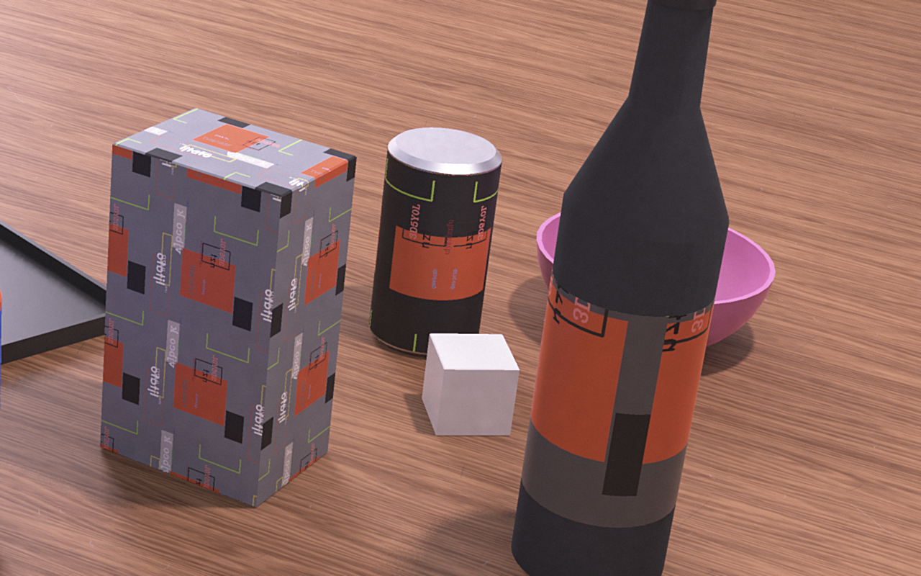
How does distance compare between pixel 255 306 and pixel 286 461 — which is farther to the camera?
pixel 286 461

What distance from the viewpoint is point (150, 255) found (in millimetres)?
911

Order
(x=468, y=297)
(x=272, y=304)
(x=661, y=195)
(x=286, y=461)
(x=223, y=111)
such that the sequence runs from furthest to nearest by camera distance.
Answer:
(x=223, y=111)
(x=468, y=297)
(x=286, y=461)
(x=272, y=304)
(x=661, y=195)

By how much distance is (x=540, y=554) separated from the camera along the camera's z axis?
89.8 cm

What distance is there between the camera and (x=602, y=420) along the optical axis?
0.86m

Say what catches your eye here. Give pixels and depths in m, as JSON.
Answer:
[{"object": "can", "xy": [433, 237], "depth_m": 1.067}, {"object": "block", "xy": [470, 384], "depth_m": 1.011}]

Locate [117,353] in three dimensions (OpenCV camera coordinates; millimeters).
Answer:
(-171, 33, 942)

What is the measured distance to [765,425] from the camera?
3.530ft

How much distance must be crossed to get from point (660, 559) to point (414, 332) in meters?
0.24

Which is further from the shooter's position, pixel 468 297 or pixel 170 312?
pixel 468 297

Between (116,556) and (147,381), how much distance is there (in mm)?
98

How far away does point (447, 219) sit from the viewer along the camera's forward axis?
1.06 meters

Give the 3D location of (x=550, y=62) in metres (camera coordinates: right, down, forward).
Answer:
(0.079, -0.197, 1.648)

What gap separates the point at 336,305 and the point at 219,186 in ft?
0.34

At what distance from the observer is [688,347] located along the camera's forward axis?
85.1 cm

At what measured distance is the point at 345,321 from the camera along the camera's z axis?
113.5 centimetres

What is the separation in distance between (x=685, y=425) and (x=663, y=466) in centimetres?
2.2

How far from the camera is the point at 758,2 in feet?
6.26
